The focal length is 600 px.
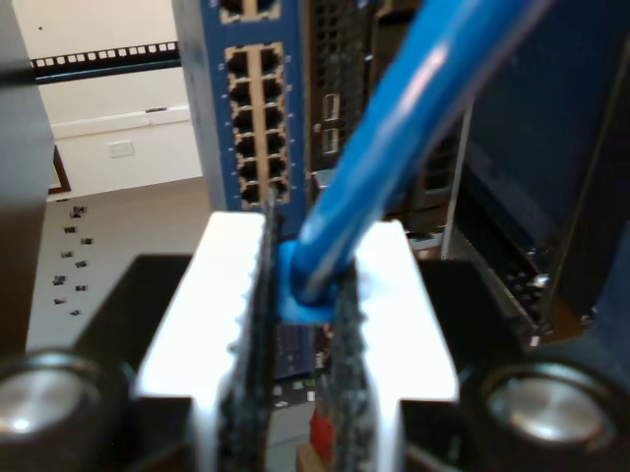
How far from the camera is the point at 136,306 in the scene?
0.269ft

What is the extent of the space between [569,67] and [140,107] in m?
3.092

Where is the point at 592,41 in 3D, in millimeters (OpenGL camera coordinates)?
(174, 124, -389)

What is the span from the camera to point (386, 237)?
103mm

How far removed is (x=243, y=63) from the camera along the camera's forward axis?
0.931 ft

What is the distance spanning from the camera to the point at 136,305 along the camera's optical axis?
0.082 meters

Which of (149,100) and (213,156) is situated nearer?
(213,156)

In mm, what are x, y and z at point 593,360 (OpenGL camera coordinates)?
(219, -102, -490)

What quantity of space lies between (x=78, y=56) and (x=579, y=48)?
78.4cm

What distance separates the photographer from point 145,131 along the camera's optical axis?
3.295m

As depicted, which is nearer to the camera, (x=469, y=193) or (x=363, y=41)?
(x=363, y=41)

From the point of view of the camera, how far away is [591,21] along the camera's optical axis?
38.7cm

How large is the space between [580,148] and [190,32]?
270 millimetres

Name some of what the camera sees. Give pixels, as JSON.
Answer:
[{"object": "cable", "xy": [413, 129]}, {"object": "translucent blue plug", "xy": [296, 296]}]

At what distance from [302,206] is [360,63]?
0.285 feet

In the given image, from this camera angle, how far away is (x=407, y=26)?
0.278 meters

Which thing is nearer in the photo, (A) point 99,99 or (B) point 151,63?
(B) point 151,63

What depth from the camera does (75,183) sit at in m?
3.254
